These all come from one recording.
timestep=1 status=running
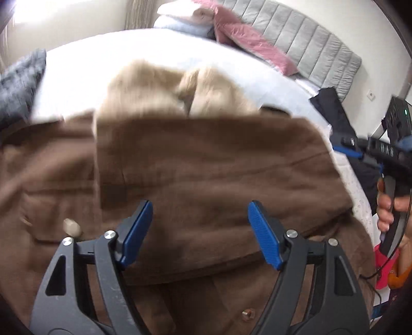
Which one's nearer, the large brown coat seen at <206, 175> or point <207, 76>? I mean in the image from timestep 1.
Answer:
The large brown coat seen at <206, 175>.
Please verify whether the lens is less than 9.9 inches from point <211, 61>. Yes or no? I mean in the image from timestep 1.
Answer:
No.
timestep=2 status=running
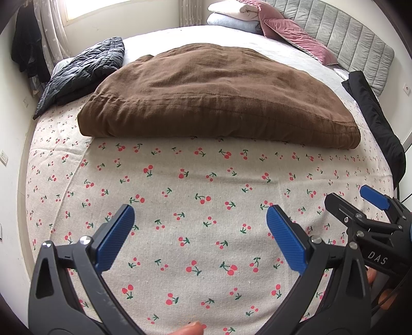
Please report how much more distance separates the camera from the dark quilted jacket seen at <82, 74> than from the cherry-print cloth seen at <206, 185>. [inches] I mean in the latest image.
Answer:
5.4 inches.
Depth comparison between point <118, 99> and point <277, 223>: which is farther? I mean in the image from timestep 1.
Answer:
Point <118, 99>.
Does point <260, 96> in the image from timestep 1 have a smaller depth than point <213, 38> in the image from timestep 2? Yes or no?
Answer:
Yes.
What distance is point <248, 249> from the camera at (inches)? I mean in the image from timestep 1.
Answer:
4.3 inches.
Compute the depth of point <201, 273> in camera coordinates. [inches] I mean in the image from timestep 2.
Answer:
5.2 inches.
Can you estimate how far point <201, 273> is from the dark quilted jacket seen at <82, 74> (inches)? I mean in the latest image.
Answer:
22.4 inches.
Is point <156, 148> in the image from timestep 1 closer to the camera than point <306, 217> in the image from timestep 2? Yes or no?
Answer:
Yes.
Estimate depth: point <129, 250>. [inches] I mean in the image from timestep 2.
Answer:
5.5 inches.
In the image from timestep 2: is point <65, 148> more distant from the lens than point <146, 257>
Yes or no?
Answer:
Yes.
